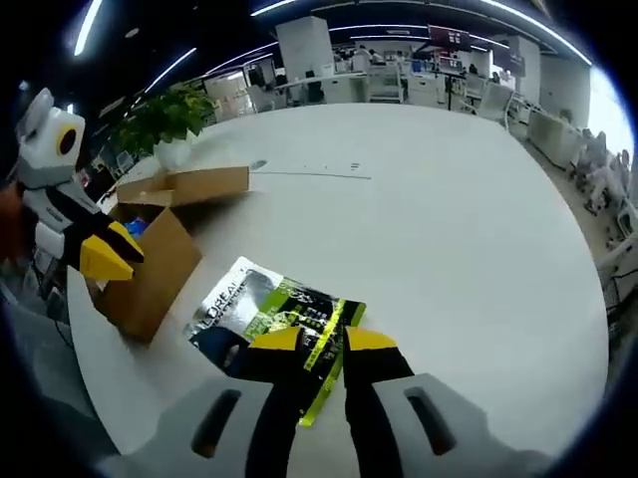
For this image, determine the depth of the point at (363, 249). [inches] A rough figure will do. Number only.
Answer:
9
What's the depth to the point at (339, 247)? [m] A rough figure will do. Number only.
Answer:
0.23
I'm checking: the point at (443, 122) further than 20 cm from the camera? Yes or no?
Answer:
Yes.
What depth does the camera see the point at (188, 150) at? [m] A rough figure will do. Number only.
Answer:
0.63
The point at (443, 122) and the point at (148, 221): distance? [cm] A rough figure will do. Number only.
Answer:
77
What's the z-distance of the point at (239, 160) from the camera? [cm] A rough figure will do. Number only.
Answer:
48
